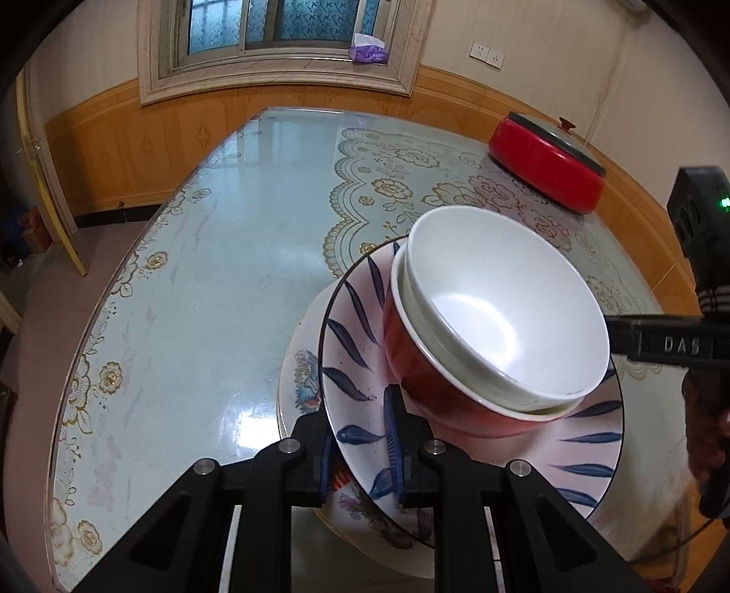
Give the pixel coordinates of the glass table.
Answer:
(228, 274)

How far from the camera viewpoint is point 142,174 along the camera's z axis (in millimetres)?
1079

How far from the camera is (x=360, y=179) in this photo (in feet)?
1.11

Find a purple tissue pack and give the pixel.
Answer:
[368,53]

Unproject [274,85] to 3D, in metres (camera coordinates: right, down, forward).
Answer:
(-0.387, -1.022, 0.865)

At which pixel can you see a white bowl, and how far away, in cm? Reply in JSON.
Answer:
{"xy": [497, 310], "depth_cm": 15.8}

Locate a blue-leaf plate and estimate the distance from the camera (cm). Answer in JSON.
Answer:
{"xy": [356, 356], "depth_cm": 11.9}

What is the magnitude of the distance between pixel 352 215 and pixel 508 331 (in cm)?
20.2

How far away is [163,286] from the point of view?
193 millimetres

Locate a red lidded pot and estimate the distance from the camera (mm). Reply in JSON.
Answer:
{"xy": [548, 174], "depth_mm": 424}

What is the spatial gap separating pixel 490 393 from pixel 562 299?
0.09 m

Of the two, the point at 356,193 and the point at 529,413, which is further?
the point at 356,193

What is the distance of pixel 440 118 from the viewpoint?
40.57 inches

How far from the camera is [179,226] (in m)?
0.24

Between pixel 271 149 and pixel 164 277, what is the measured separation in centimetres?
28.7

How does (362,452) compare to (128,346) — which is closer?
(362,452)

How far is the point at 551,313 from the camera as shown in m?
0.14

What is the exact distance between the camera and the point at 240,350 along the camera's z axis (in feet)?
0.58

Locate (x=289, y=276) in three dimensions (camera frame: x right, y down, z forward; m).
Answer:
(-0.059, -0.034, 0.221)

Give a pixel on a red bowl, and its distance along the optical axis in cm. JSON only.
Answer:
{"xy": [438, 397], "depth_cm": 10.1}

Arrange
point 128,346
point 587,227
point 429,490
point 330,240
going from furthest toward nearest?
point 587,227 → point 330,240 → point 128,346 → point 429,490

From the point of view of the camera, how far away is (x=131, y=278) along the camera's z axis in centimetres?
19.1

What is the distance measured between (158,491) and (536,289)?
260 millimetres
